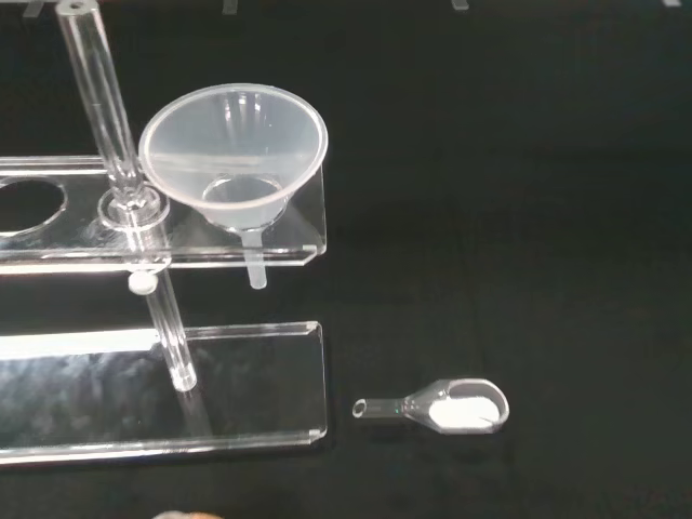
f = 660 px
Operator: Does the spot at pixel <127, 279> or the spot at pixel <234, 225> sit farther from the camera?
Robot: the spot at pixel <127, 279>
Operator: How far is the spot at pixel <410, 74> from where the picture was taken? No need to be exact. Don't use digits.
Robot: thirty inches
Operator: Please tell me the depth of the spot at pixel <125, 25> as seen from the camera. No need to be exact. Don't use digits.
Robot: thirty-two inches
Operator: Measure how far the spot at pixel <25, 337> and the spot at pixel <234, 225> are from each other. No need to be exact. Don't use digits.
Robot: ten inches
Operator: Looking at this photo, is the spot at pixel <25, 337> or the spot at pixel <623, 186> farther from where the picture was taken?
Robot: the spot at pixel <623, 186>
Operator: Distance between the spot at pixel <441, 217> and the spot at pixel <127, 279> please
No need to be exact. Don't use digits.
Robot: eleven inches
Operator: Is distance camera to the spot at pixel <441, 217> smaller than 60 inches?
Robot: yes
